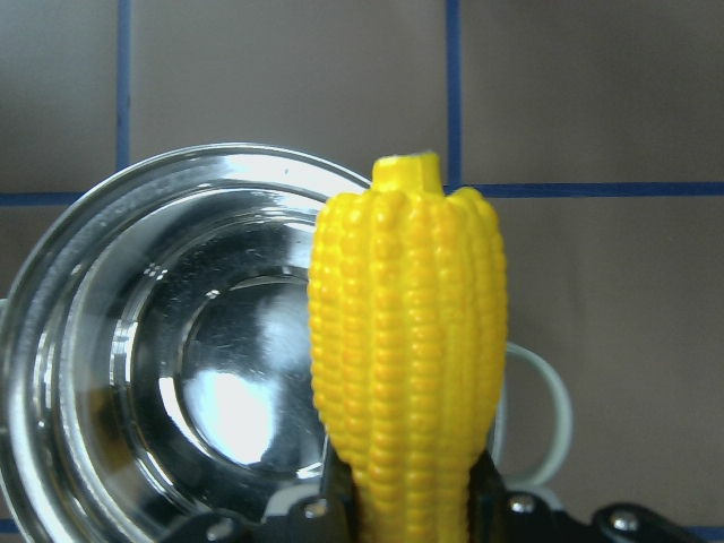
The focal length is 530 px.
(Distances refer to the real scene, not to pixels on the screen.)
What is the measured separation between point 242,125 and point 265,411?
8.05 inches

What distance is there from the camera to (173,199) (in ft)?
0.886

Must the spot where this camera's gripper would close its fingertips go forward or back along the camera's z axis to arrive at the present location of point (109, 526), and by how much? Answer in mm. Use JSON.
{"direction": "forward", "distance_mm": 99}

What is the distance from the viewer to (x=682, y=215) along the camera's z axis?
0.368m

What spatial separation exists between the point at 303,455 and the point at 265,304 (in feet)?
0.329

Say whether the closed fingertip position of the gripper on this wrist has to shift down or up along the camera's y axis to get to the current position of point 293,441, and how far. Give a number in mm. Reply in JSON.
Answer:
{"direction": "down", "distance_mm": 51}

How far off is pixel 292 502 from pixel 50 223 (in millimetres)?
359

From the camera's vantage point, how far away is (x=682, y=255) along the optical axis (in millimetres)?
367

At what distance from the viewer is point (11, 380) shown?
0.248m

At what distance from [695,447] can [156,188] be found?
0.382 meters

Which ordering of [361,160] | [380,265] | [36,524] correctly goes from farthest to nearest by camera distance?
[361,160] → [36,524] → [380,265]

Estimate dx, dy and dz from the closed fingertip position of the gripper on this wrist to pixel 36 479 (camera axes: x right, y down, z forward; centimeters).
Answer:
(-16.7, 4.0, 8.7)

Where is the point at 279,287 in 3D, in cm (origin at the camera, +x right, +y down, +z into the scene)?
(-5.5, 0.9, 34.4)

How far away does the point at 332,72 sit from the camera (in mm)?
383

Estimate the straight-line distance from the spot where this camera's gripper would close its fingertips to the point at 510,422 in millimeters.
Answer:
230

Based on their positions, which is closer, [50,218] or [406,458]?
[406,458]

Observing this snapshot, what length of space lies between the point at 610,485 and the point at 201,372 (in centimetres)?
28.9

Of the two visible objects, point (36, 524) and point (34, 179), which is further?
point (34, 179)

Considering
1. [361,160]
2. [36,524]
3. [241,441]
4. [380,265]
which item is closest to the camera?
[380,265]

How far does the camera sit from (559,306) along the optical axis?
0.369m

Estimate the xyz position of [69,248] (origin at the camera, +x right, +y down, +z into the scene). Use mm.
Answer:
(-142, -12, 253)

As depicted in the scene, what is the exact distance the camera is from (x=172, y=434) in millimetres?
330

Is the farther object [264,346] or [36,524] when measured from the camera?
[264,346]

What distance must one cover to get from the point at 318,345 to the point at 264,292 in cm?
21.7

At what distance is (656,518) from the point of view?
4.15 inches

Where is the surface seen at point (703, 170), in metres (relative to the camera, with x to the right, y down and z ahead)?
(0.240, -0.073, 0.369)

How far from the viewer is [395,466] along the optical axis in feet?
0.408
